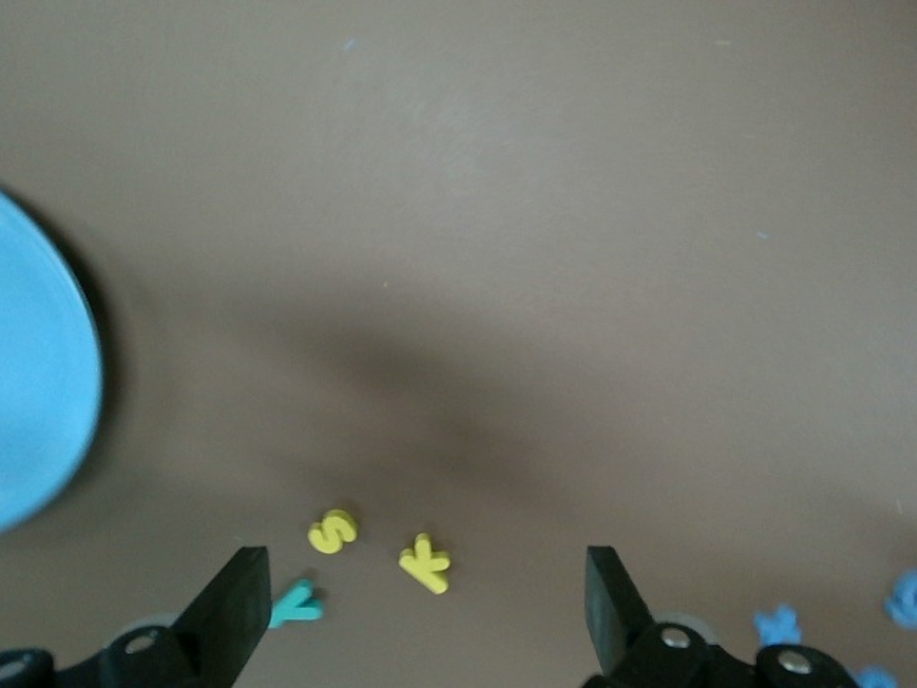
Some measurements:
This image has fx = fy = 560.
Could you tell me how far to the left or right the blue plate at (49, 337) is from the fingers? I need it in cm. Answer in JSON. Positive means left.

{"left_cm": 20.3}

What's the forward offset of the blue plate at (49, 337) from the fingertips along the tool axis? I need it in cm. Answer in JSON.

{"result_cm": 12.4}

